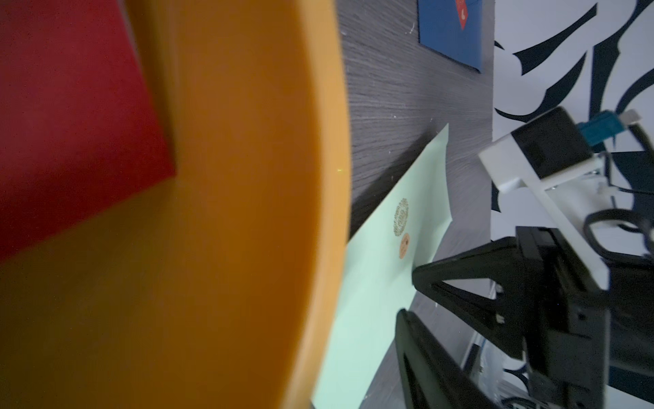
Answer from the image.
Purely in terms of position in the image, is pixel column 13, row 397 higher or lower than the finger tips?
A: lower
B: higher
A: lower
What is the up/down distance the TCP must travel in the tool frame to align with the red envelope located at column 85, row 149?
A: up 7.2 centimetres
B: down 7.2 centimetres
A: up 7.2 centimetres
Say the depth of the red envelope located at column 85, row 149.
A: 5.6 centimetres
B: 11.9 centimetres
A: 5.6 centimetres
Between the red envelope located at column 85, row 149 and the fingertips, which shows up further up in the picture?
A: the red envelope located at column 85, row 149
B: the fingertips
A: the red envelope located at column 85, row 149
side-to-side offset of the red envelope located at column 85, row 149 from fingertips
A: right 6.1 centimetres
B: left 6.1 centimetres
B: left 6.1 centimetres
